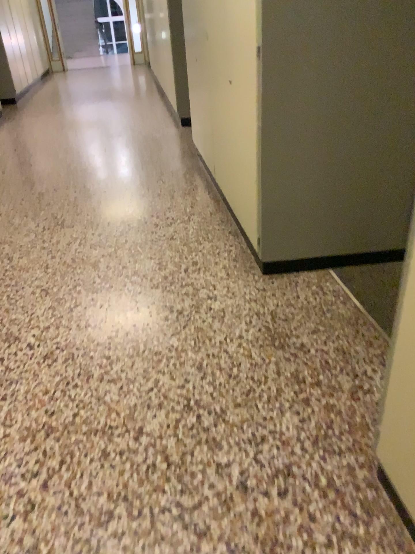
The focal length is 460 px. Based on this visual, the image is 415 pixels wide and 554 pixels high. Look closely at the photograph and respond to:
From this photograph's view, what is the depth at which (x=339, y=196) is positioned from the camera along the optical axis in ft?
7.87

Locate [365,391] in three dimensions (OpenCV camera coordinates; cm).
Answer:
(62, 47, 178)

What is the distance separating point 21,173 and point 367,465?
4.28m

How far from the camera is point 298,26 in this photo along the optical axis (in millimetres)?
1973

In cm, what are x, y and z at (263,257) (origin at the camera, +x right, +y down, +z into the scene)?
(32, -7, 254)

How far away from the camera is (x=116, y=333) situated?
87.7 inches

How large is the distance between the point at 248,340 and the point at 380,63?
140 centimetres

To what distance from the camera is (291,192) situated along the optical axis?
2.37m

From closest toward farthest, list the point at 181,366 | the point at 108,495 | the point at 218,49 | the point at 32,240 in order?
the point at 108,495, the point at 181,366, the point at 218,49, the point at 32,240

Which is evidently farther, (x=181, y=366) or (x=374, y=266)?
(x=374, y=266)

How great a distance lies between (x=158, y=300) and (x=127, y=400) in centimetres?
71

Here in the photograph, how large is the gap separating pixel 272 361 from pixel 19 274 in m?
1.69

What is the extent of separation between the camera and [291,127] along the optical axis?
2199 mm

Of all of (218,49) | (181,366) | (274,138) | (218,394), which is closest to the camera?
(218,394)

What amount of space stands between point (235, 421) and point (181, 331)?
619 mm

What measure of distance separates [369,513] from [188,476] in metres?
0.57

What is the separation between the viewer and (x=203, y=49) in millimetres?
3230

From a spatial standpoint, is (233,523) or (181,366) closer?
(233,523)

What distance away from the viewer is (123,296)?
2.50 m

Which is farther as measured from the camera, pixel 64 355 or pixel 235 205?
pixel 235 205

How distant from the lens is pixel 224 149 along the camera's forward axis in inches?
116

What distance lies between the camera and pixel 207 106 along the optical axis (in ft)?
11.0

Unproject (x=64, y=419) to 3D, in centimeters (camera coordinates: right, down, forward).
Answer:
(-55, 58, 177)
